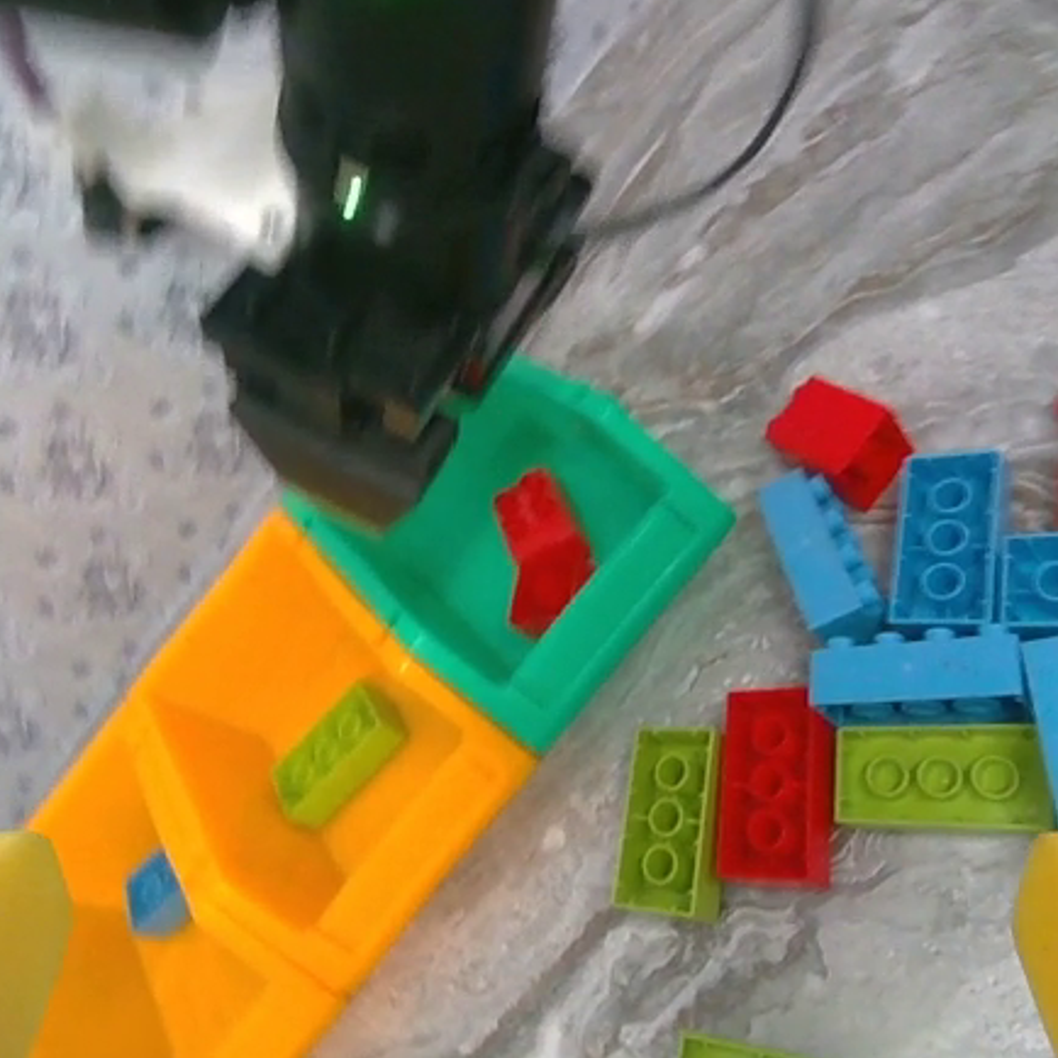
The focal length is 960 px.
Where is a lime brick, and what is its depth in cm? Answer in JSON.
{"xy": [666, 820], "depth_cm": 33.9}
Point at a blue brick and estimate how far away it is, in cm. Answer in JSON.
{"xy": [157, 893], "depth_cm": 46.6}
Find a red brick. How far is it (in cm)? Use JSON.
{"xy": [776, 783], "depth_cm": 32.4}
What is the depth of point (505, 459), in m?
0.49
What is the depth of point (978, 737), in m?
0.30
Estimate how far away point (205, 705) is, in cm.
47.8
